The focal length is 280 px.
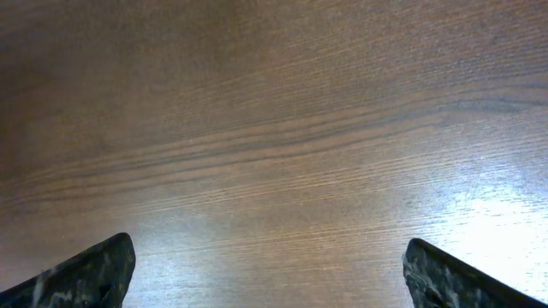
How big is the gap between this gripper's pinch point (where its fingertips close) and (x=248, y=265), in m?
0.177

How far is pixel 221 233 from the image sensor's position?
25.4 cm

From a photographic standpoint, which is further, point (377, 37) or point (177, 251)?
point (177, 251)

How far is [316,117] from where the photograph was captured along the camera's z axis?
0.691 feet

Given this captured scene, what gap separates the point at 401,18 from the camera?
0.183 metres

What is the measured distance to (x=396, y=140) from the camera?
20.3 cm

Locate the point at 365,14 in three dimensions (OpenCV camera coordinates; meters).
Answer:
(0.063, -0.094, 0.187)

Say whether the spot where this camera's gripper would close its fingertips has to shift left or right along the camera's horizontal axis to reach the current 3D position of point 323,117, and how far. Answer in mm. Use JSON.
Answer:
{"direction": "right", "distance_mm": 39}

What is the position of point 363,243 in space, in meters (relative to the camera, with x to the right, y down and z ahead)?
(0.075, 0.075, 0.228)

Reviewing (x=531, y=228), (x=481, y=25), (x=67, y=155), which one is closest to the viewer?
(x=481, y=25)

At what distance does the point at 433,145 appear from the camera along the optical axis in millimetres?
198

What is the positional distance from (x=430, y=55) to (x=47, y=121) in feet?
1.094

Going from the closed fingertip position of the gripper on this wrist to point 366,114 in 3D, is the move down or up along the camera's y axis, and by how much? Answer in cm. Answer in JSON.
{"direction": "up", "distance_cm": 6.3}

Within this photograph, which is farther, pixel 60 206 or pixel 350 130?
pixel 60 206

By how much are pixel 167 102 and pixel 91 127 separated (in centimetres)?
8.5

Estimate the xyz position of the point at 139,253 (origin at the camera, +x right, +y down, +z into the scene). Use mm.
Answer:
(-134, 103, 281)

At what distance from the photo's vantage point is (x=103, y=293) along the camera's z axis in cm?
7.8

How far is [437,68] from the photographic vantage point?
0.186 metres

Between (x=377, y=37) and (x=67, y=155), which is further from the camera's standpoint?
(x=67, y=155)

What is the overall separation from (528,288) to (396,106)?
0.567 feet

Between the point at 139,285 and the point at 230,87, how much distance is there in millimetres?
232

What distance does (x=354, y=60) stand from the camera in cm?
19.6

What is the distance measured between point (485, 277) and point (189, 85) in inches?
8.50

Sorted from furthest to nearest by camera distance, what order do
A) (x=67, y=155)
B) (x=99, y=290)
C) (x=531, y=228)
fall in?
(x=67, y=155)
(x=531, y=228)
(x=99, y=290)

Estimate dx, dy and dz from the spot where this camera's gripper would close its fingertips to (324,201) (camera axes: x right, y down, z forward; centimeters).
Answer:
(4.3, 0.5, 13.1)

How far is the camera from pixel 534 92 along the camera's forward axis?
17.8 cm

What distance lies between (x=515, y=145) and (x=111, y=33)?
31.6cm
